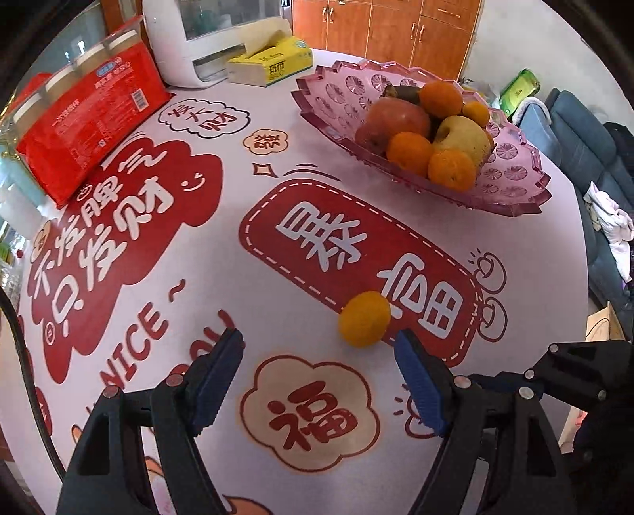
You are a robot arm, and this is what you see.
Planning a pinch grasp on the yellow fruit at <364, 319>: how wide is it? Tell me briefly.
Width-wise, the yellow fruit at <364, 319> comes in at 3.5 cm.
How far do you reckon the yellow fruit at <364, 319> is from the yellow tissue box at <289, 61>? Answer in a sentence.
distance from the yellow fruit at <364, 319> to the yellow tissue box at <289, 61> is roughly 42.8 cm
